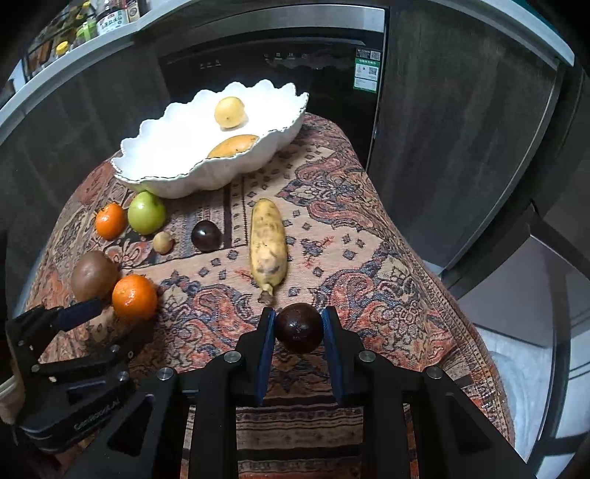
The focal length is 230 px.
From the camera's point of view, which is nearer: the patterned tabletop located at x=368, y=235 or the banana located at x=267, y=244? the banana
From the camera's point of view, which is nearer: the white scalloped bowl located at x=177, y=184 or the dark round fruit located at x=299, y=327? the dark round fruit
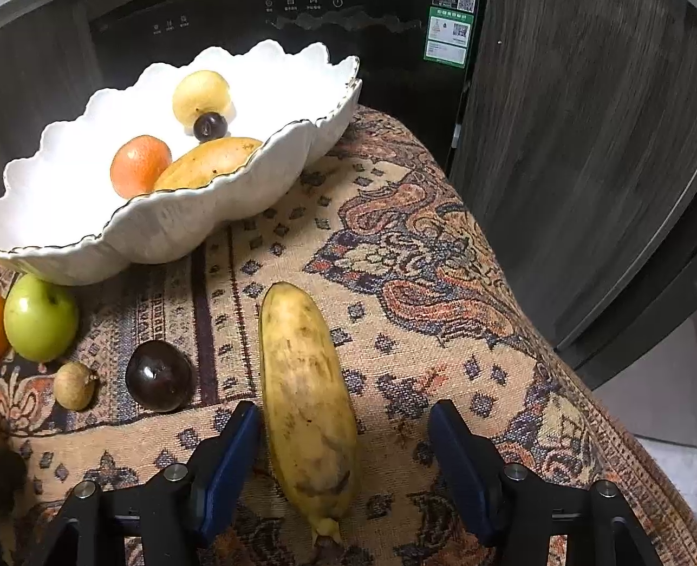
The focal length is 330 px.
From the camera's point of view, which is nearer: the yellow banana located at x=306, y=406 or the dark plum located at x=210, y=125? the yellow banana
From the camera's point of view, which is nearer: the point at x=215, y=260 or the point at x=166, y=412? the point at x=166, y=412
